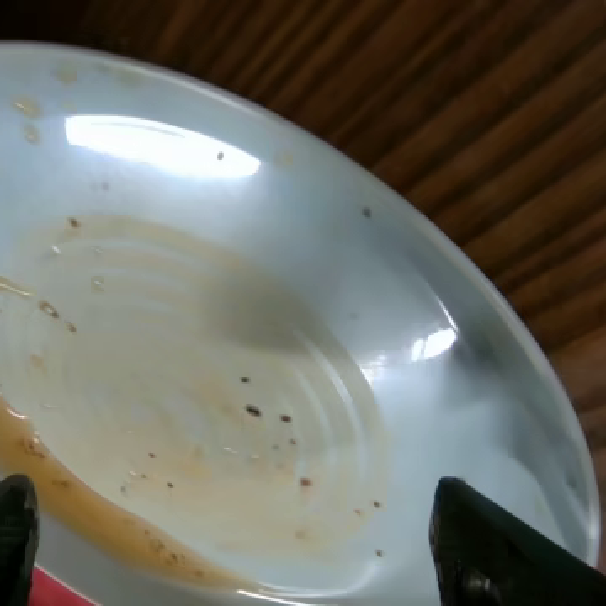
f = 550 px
Compute the distance from the fingertips to the plate at pixel [159, 318]. No need to be exact.
5 centimetres

